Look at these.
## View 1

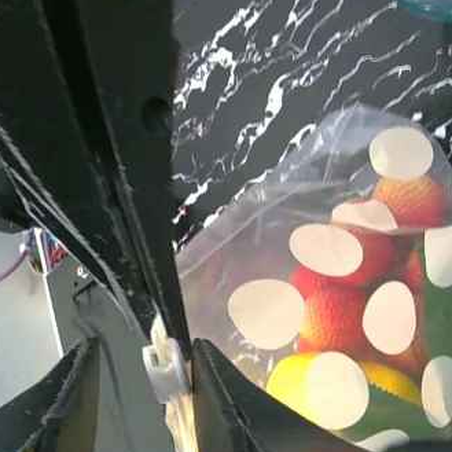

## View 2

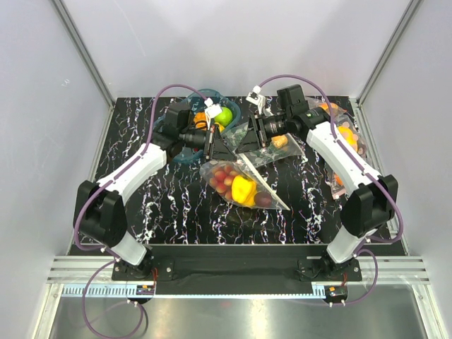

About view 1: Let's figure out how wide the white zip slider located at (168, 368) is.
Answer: 1.1 cm
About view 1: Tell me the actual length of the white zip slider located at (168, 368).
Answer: 2.4 cm
